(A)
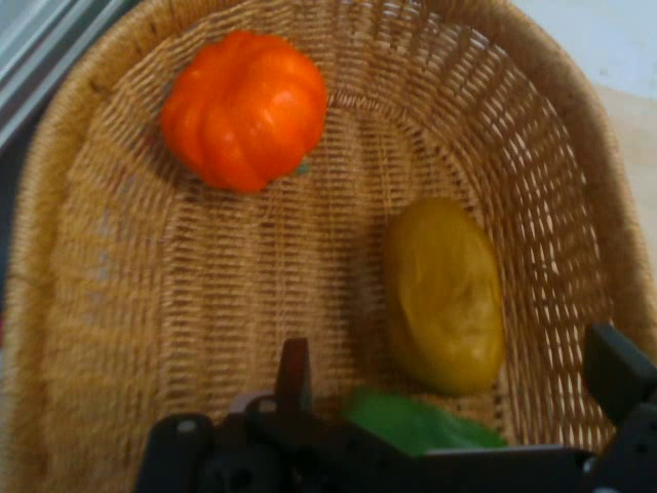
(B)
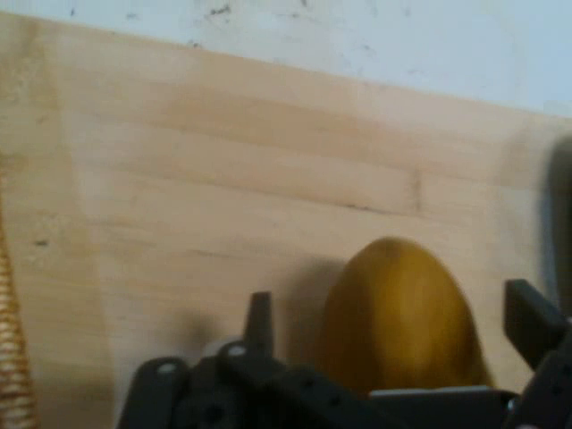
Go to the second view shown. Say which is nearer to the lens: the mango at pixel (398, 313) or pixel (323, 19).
In the depth comparison of the mango at pixel (398, 313) and pixel (323, 19), the closer one is the mango at pixel (398, 313).
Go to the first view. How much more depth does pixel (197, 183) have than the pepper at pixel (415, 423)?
The difference in camera distance, pixel (197, 183) minus the pepper at pixel (415, 423), is 9.2 cm.
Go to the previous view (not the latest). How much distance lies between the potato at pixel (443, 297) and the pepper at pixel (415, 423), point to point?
The pepper at pixel (415, 423) lies at a distance from the potato at pixel (443, 297) of about 5.5 cm.
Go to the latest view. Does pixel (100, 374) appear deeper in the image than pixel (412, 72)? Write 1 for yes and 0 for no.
0
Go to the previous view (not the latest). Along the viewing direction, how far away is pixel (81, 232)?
The distance between the lens and pixel (81, 232) is 29.1 cm.
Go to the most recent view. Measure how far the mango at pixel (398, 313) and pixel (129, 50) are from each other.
The vector from the mango at pixel (398, 313) to pixel (129, 50) has a length of 17.7 cm.
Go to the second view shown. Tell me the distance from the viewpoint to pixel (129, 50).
Looking through the camera, pixel (129, 50) is about 25.7 cm away.
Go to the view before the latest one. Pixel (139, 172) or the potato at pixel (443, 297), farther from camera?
Given pixel (139, 172) and the potato at pixel (443, 297), the farther one from the lens is pixel (139, 172).
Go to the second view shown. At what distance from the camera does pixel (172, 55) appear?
From where the picture was taken, pixel (172, 55) is about 26.1 cm away.
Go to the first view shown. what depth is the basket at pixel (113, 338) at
The distance between the lens and the basket at pixel (113, 338) is 29.4 cm.
